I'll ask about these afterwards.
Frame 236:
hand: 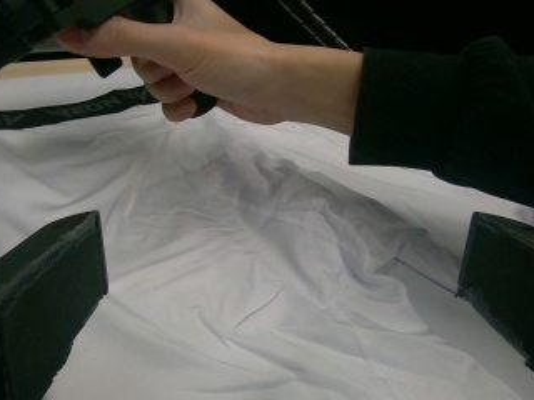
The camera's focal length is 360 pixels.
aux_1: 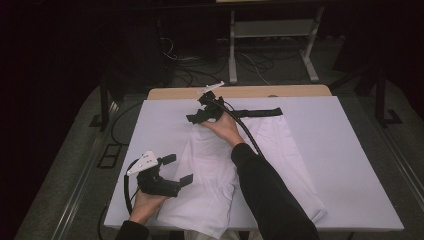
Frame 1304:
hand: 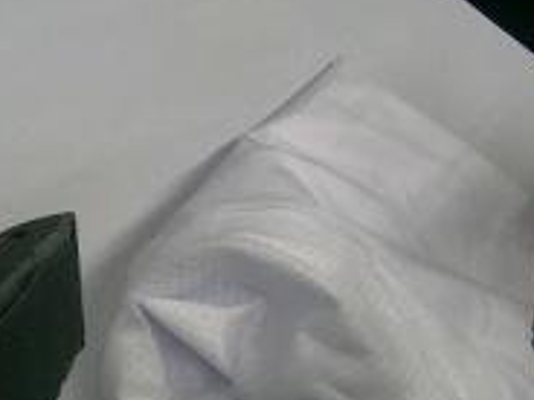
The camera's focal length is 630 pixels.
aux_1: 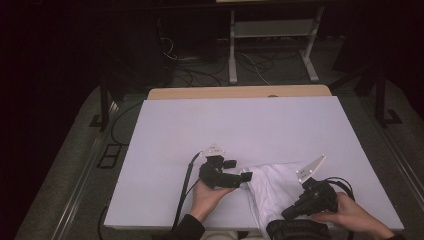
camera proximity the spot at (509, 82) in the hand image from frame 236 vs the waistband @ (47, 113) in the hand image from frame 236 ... spot at (509, 82) in the hand image from frame 236
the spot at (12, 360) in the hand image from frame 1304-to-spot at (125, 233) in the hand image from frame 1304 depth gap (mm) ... 106
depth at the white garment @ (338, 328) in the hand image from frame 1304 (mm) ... 123
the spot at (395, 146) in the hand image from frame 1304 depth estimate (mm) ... 275
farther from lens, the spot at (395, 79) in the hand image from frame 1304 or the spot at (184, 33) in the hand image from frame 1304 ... spot at (395, 79) in the hand image from frame 1304
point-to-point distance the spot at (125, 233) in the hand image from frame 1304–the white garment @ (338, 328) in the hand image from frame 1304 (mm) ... 79
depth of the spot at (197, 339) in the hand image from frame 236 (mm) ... 177
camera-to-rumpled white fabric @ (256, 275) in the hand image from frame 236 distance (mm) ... 220
